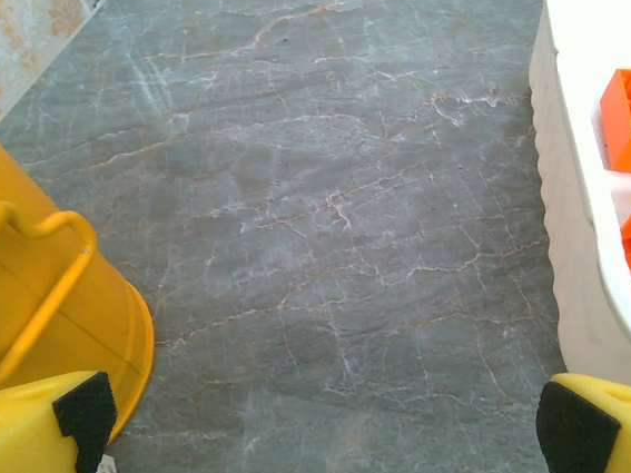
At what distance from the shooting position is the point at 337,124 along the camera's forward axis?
9.43 inches

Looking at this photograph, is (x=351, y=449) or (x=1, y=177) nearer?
(x=1, y=177)

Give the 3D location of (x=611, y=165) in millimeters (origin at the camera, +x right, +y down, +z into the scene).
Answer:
(133, -32, 193)

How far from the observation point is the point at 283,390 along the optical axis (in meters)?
0.16

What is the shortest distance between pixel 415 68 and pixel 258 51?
0.10 meters

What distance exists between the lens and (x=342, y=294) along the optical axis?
0.586 feet

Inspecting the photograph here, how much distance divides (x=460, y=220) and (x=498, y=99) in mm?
89

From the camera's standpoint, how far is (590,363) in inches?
4.84

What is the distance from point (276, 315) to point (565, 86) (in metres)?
0.13

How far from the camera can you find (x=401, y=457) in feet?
0.47

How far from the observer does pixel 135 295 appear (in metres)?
0.18

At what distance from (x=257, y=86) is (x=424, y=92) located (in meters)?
0.10

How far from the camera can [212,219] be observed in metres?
0.21

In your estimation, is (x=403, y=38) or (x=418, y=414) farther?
(x=403, y=38)

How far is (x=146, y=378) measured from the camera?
165mm

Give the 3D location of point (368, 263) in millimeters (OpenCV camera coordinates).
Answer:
(23, 11, 186)

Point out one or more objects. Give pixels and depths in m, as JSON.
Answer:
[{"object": "white tub", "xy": [565, 298], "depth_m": 0.141}]

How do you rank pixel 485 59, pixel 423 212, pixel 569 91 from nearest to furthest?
pixel 569 91, pixel 423 212, pixel 485 59
